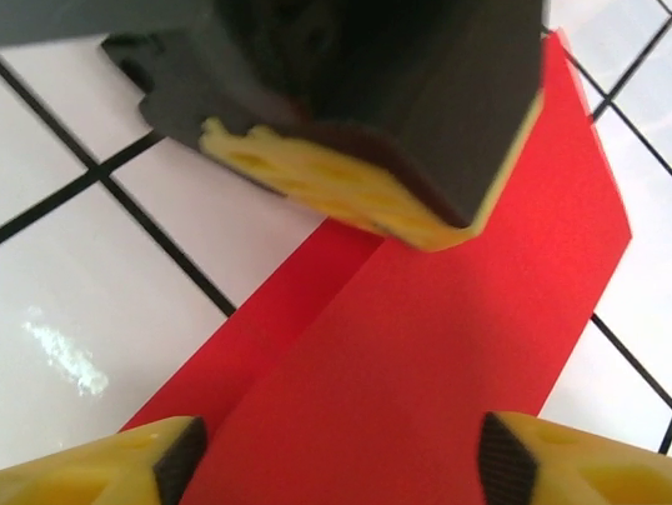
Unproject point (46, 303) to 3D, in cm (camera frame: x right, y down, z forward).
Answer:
(-7.2, 1.3, 12.1)

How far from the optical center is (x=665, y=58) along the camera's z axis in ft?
0.864

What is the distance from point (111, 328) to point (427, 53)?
0.103 meters

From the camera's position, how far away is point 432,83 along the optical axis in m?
0.061

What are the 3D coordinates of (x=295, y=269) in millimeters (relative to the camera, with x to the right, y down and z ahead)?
(-12, 5, 146)

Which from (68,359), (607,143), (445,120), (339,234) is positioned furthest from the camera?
(607,143)

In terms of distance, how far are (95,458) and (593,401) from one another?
0.167 m

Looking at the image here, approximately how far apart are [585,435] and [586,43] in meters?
0.225

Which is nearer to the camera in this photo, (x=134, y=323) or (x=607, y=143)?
(x=134, y=323)

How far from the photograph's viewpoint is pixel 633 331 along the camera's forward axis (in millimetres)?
194

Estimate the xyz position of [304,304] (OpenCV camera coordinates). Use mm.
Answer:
(-9, 15, 141)

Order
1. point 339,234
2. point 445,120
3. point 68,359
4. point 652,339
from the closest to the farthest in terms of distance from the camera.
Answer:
point 445,120
point 68,359
point 339,234
point 652,339

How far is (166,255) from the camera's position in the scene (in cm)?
13.6

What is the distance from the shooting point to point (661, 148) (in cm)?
23.8

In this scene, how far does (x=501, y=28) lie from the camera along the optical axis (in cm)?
7.1

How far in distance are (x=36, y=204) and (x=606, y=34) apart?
26.6 cm

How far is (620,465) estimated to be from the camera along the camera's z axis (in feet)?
0.224

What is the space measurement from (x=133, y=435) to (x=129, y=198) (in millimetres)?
76

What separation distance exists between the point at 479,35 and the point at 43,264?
0.114 m

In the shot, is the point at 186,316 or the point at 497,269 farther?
the point at 497,269

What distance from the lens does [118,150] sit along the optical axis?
5.48 inches

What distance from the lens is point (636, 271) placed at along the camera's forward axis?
205 millimetres

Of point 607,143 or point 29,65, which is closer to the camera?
point 29,65
